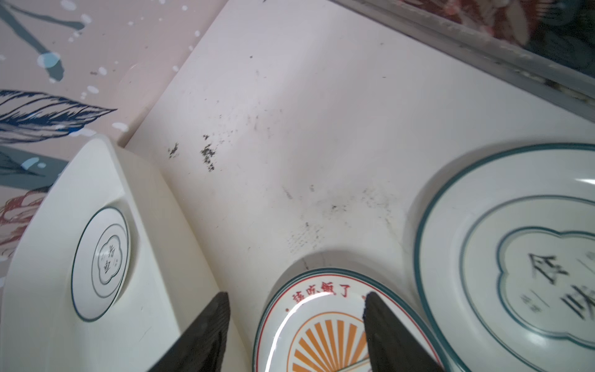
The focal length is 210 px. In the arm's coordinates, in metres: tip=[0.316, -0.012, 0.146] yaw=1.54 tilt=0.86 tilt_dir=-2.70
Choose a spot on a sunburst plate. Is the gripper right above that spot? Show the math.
Sunburst plate: pixel (321, 329)
Going straight down, the gripper lands at: (353, 273)
Gap right in the picture ≈ -0.036 m
Gap up in the picture ≈ -0.051 m
Picture right, in the arm's axes = (cos(yaw), sin(yaw)) = (cos(1.54), sin(1.54)) = (0.031, 1.000)
Picture up, in the arm's axes = (-sin(yaw), cos(yaw)) = (-1.000, 0.031)
Move = gap right × picture right + gap up × picture up = -0.036 × (0.031, 1.000) + (-0.051) × (-1.000, 0.031) = (0.050, -0.038) m
Target = tip + move = (0.316, -0.012) + (0.050, -0.038) = (0.366, -0.050) m
Length of the move = √(0.050² + (-0.038)²) = 0.063 m
Lined up (within 0.02 m)? 0.063 ≥ 0.02, so no
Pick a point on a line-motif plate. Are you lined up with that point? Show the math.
Line-motif plate: pixel (514, 257)
Going straight down, the gripper lands at: (353, 273)
Gap right in the picture ≈ 0.122 m
Gap up in the picture ≈ 0.015 m
Picture right, in the arm's axes = (cos(yaw), sin(yaw)) = (cos(1.54), sin(1.54)) = (0.031, 1.000)
Picture up, in the arm's axes = (-sin(yaw), cos(yaw)) = (-1.000, 0.031)
Move = gap right × picture right + gap up × picture up = 0.122 × (0.031, 1.000) + 0.015 × (-1.000, 0.031) = (-0.011, 0.122) m
Target = tip + move = (0.316, -0.012) + (-0.011, 0.122) = (0.305, 0.110) m
Length of the move = √((-0.011)² + 0.122²) = 0.122 m
Lined up (within 0.02 m)? 0.122 ≥ 0.02, so no
